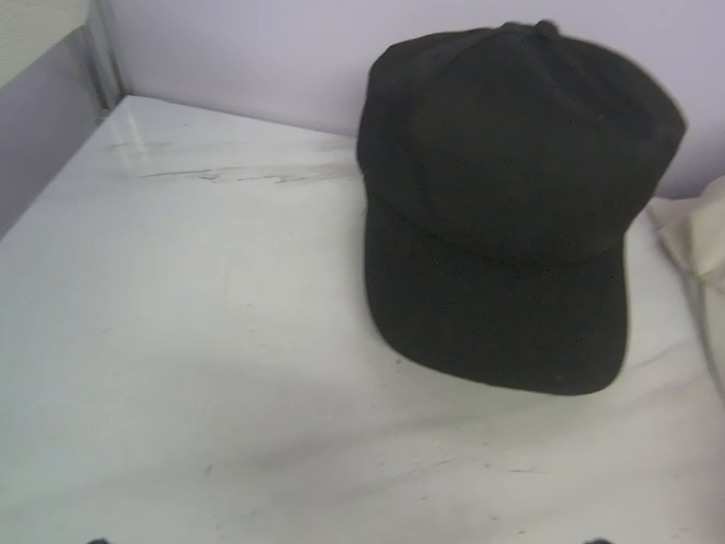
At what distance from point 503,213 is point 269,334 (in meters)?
0.165

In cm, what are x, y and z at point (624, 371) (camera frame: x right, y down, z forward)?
(17.5, 6.4, 31.1)

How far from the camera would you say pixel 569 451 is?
10.75 inches

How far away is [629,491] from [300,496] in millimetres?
187

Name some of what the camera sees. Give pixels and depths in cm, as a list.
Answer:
- black cap (513, 204): 27.9 cm

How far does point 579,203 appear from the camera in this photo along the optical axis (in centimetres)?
28.0

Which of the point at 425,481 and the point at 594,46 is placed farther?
the point at 594,46

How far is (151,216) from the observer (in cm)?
36.9

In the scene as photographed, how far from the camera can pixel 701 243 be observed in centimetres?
34.2

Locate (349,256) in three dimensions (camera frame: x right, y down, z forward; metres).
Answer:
(-0.010, -0.010, 0.357)

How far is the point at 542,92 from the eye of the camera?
0.271 metres

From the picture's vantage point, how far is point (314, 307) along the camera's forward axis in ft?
1.065

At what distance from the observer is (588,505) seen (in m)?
0.253

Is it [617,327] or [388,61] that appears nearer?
[617,327]

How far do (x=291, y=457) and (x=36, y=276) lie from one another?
0.222 m

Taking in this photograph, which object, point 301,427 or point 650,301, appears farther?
point 650,301

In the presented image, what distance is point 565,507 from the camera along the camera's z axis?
0.252 meters

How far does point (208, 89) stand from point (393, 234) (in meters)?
0.284
